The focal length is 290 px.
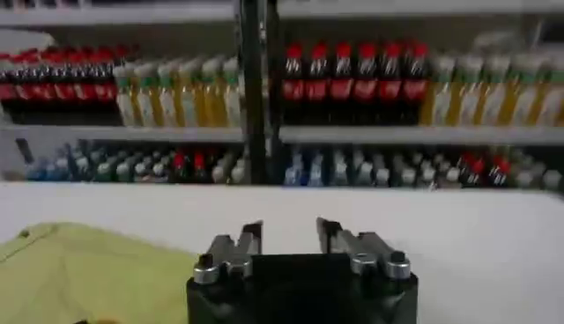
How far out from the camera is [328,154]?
1108 millimetres

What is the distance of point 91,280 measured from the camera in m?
0.275

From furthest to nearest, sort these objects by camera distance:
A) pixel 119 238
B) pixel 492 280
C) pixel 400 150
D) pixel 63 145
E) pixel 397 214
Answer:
1. pixel 63 145
2. pixel 400 150
3. pixel 397 214
4. pixel 119 238
5. pixel 492 280

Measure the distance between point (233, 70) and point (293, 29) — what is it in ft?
1.100

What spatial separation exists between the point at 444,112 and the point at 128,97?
39.36 inches

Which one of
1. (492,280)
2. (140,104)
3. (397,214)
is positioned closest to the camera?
(492,280)

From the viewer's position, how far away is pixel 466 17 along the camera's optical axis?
1.037 meters

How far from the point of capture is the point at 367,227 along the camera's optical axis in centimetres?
35.0

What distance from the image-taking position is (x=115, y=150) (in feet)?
3.967

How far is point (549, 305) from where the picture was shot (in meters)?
0.248

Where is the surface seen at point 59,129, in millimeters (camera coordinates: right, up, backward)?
(-780, 131, -996)

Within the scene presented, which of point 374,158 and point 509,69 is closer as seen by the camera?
point 509,69

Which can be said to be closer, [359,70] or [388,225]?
[388,225]

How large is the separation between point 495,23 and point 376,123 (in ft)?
2.037

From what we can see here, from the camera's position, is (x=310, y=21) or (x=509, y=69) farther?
(x=310, y=21)

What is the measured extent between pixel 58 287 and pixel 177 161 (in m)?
0.791

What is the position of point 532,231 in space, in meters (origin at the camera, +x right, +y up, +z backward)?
(0.290, -0.074, -0.338)

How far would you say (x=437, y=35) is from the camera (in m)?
1.066

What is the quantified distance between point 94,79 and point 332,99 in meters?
0.779

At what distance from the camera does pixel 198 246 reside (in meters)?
0.324

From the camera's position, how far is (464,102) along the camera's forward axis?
84.6 centimetres

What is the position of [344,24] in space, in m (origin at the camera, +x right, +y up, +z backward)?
(0.214, 0.523, -1.058)

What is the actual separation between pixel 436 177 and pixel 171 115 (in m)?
0.897
